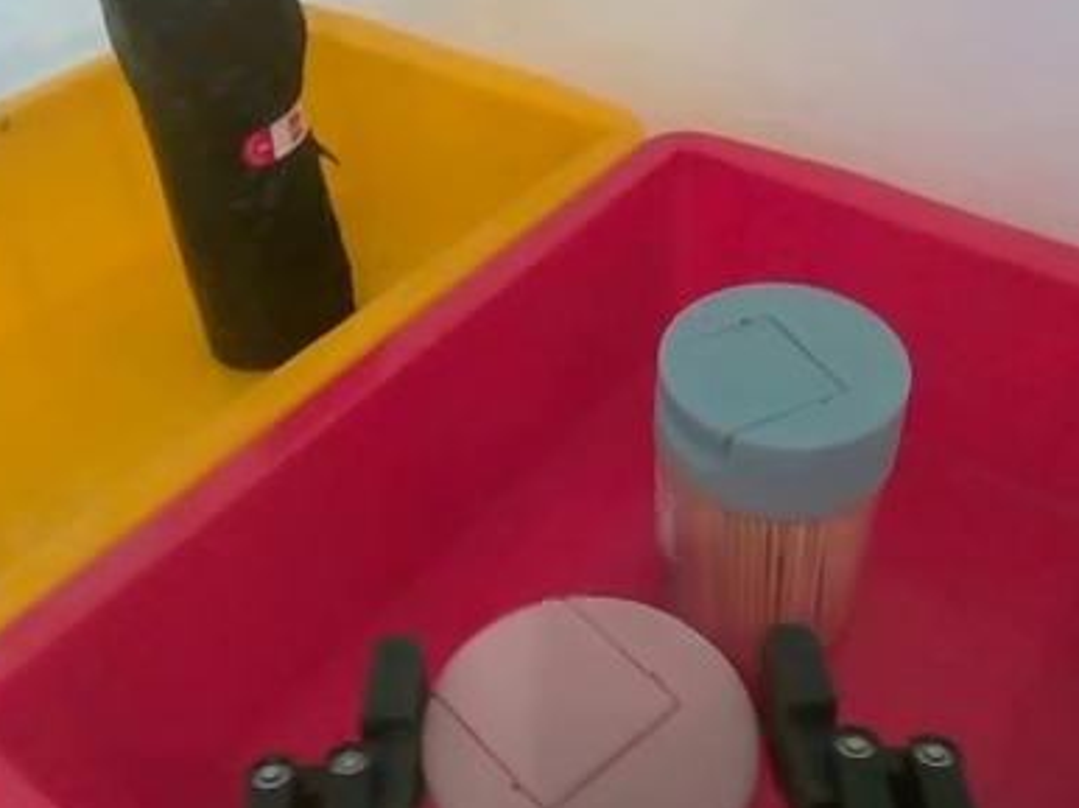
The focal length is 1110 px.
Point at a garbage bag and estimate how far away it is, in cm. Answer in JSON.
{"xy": [199, 57], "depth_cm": 27.1}
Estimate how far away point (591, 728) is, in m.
0.158
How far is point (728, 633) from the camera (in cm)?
24.6
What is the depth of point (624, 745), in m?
0.156
